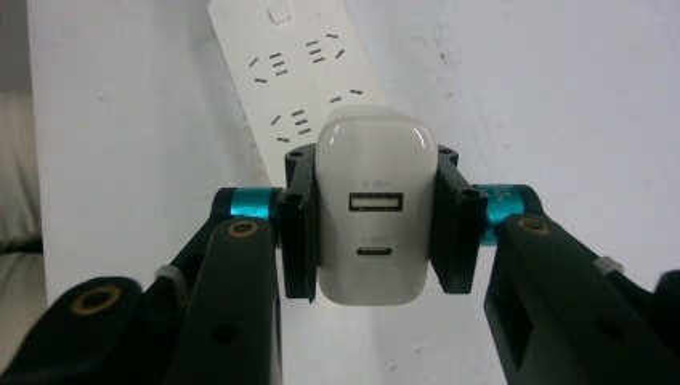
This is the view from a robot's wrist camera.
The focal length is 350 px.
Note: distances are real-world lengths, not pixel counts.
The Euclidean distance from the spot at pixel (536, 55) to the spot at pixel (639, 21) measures 9 centimeters.
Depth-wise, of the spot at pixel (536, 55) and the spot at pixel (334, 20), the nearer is the spot at pixel (334, 20).
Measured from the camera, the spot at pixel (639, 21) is 27 centimeters away.
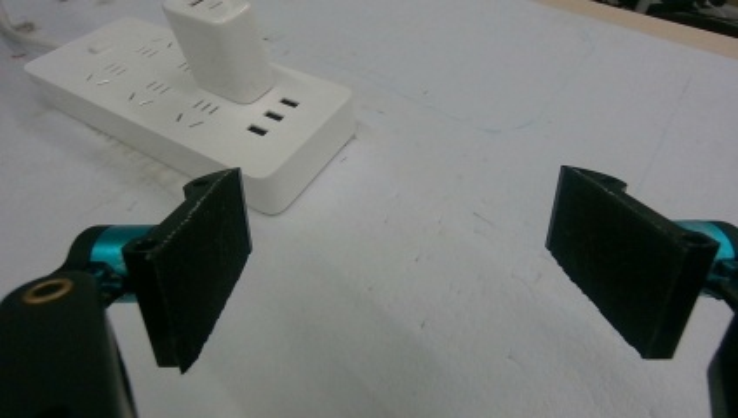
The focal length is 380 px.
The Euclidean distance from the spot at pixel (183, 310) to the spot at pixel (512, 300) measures 15 centimeters.
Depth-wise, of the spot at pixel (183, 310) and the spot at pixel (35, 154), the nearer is the spot at pixel (183, 310).
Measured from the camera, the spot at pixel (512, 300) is 17 centimeters away.
